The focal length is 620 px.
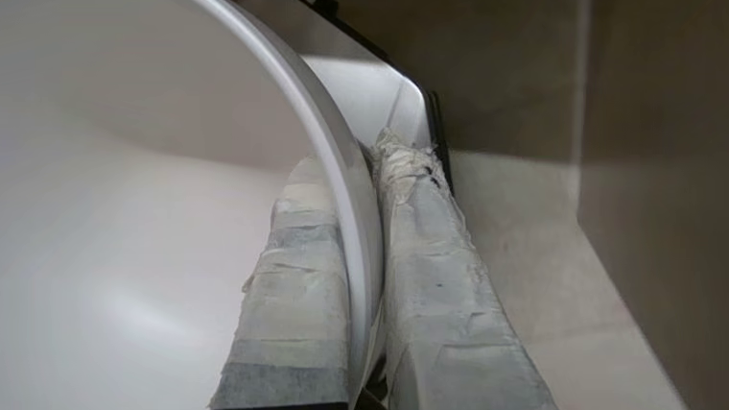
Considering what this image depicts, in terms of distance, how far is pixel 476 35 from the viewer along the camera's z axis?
2.922ft

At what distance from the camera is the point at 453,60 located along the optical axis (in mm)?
901

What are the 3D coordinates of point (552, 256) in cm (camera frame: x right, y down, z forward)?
(25.3, 7.0, 86.6)

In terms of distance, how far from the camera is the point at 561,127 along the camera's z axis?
0.863 m

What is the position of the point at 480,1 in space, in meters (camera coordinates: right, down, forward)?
(0.162, -0.289, 0.888)

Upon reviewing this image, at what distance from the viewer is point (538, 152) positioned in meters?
0.872

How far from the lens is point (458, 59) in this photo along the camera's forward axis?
899mm

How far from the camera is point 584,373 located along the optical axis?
0.849 m

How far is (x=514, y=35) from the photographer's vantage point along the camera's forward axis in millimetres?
877

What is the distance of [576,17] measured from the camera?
0.853 metres

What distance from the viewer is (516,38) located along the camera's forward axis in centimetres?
87.6
